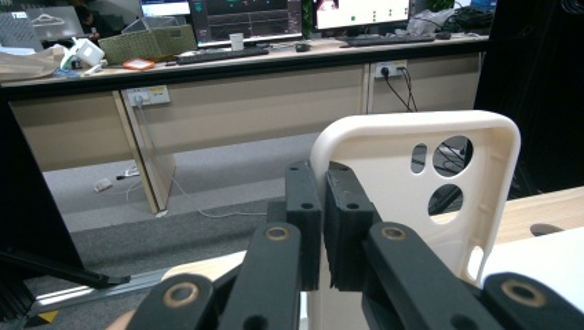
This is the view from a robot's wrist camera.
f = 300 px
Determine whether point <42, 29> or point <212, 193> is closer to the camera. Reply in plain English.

Looks like point <212, 193>.

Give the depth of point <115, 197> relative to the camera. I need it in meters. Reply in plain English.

The depth is 1.77 m.

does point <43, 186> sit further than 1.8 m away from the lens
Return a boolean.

false

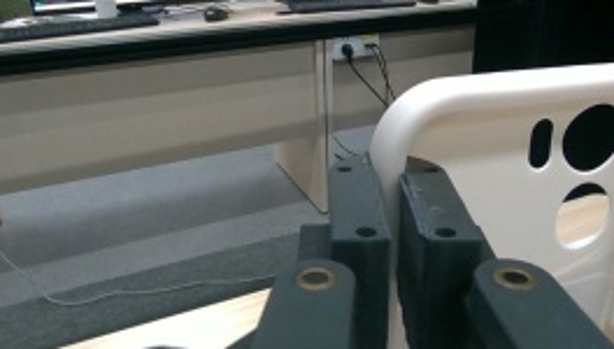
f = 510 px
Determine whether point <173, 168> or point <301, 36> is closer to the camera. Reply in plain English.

Looks like point <301, 36>.

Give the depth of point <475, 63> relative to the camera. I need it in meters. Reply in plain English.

The depth is 1.35 m.

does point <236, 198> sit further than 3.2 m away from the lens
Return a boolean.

false

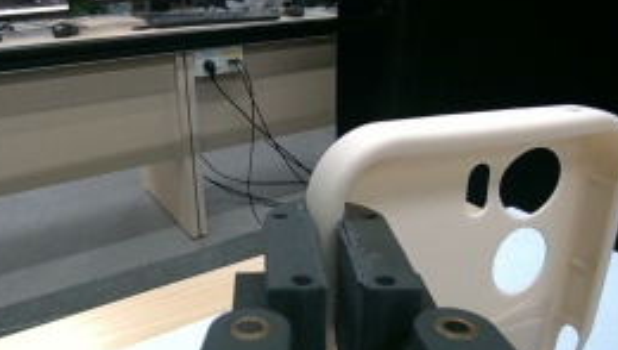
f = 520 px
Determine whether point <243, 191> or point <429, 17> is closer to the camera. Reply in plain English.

Looks like point <429, 17>.

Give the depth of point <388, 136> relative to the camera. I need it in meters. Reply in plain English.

The depth is 0.12 m.

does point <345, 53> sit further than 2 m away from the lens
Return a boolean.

false

